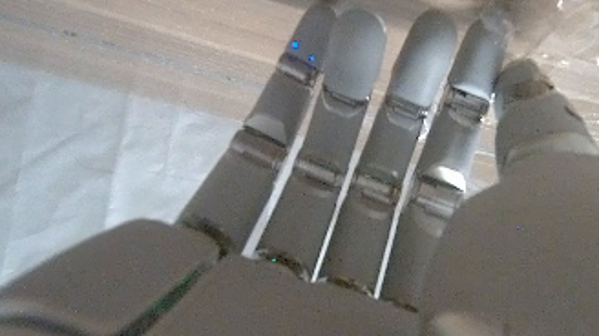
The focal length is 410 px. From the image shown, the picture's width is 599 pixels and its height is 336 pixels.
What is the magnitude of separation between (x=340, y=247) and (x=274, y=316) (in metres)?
0.045

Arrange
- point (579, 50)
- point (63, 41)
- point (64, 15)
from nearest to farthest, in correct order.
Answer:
point (579, 50), point (64, 15), point (63, 41)

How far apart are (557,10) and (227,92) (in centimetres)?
31.1

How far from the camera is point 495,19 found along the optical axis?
11.2 centimetres

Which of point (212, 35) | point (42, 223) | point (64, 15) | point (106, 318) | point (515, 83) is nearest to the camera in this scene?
point (106, 318)

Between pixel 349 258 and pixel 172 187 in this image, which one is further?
pixel 172 187

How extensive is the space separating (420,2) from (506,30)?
28mm

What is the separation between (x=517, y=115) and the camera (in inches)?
3.44

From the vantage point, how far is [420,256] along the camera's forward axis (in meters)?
0.106

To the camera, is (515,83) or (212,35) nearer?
(515,83)

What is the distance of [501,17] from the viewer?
0.112m

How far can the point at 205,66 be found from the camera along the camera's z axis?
309mm

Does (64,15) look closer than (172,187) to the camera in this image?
Yes

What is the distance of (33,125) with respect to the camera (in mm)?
570

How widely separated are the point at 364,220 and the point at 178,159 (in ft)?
1.625

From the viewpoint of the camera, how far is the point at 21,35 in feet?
1.218

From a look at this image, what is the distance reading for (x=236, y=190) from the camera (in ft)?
0.335

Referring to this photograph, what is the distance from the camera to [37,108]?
57.1 centimetres

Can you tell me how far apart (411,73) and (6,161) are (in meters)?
0.589

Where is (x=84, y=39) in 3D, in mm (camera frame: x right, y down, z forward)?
(-145, -82, 321)

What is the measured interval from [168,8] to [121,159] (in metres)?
0.406

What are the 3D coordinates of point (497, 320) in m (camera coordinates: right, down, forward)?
(0.025, 0.017, 0.046)

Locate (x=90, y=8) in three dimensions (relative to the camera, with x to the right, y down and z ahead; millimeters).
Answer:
(-106, -77, 241)
